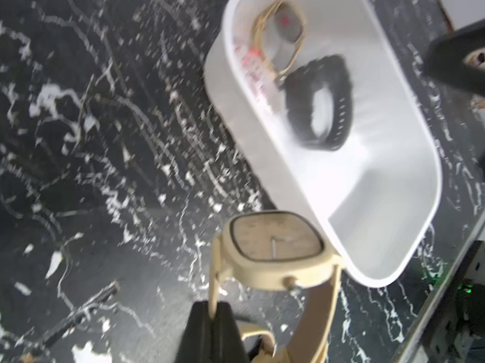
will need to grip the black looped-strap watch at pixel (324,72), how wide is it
roughly 63 mm
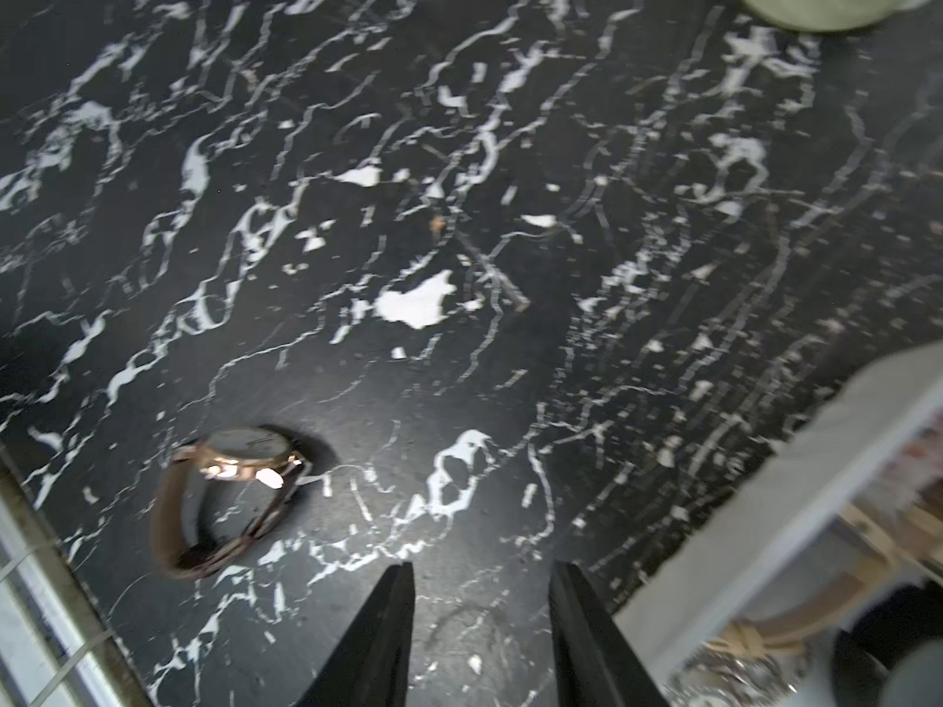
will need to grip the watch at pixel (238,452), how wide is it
roughly 54 mm
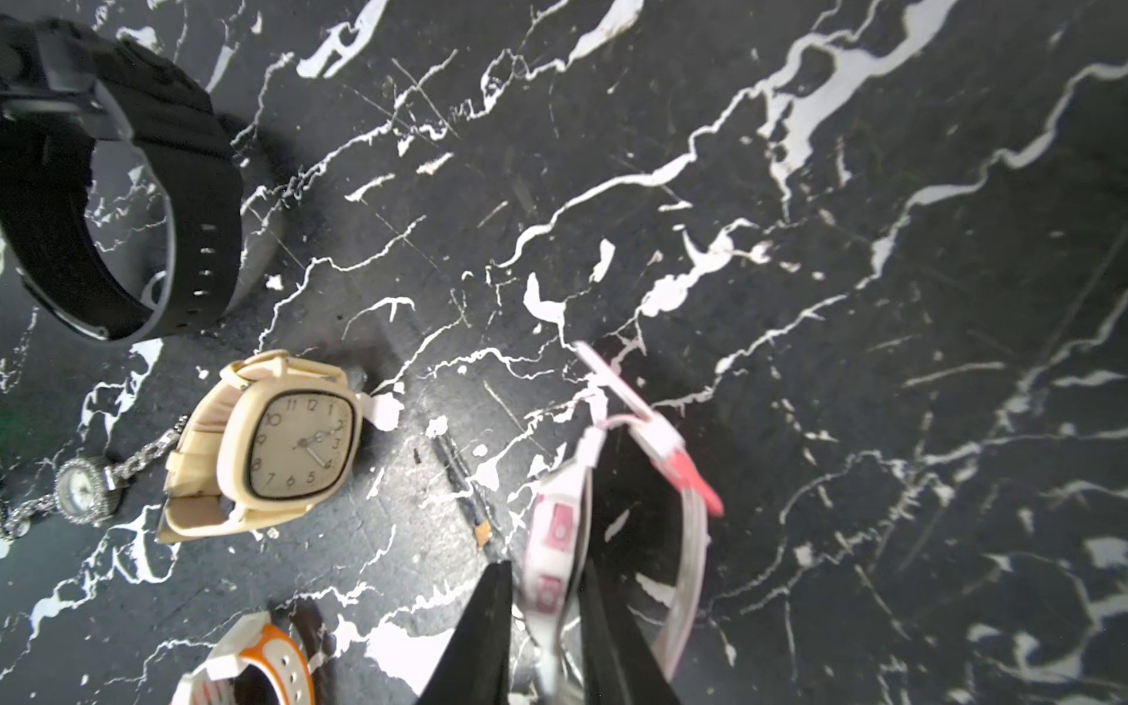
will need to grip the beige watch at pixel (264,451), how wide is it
roughly 62 mm
